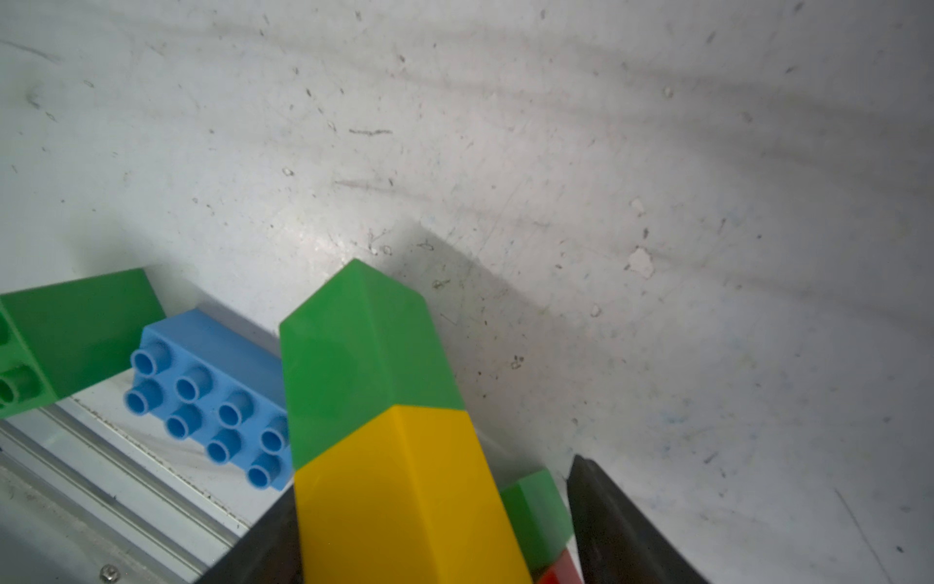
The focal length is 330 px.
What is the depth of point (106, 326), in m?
0.110
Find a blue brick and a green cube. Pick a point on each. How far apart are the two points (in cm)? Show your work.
Blue brick: at (206, 382), depth ~ 10.7 cm
Green cube: at (69, 325), depth ~ 10.1 cm
Difference across the image ~ 4.2 cm
Depth difference = 10.7 - 10.1 = 0.6 cm
Straight-line distance = sqrt(difference across the image**2 + depth difference**2) = sqrt(4.2**2 + 0.6**2) = 4.2 cm
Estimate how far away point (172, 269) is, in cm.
12.3
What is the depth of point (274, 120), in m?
0.104
